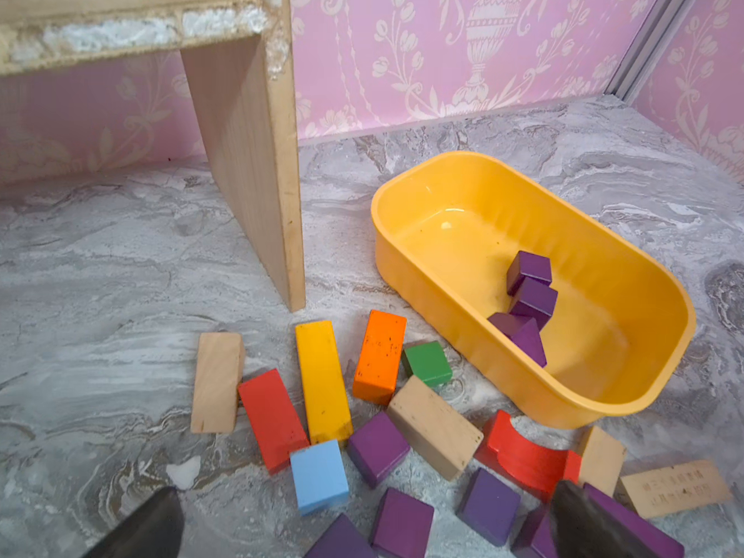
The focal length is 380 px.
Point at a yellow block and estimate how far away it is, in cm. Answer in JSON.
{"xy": [318, 350], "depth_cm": 28.6}
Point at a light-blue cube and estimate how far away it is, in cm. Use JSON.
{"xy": [321, 487], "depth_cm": 21.9}
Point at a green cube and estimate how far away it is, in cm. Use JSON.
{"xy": [425, 362], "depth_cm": 29.0}
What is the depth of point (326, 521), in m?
0.235
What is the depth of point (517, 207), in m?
0.370
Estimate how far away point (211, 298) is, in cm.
32.3
